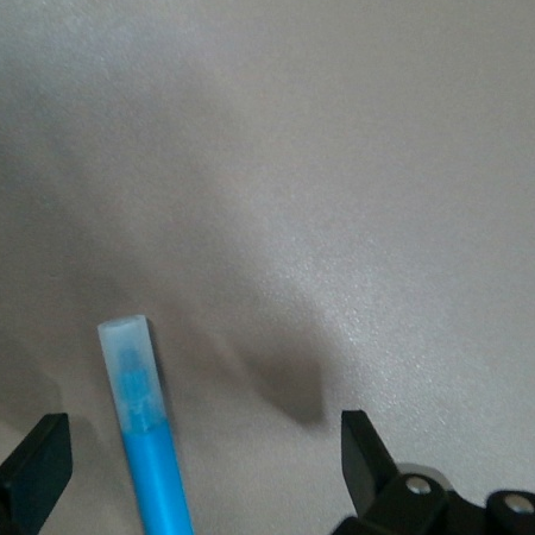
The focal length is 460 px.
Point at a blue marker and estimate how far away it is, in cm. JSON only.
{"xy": [148, 447], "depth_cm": 14.4}
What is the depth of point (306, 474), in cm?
16.1
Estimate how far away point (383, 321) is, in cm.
15.9
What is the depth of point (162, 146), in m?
0.15
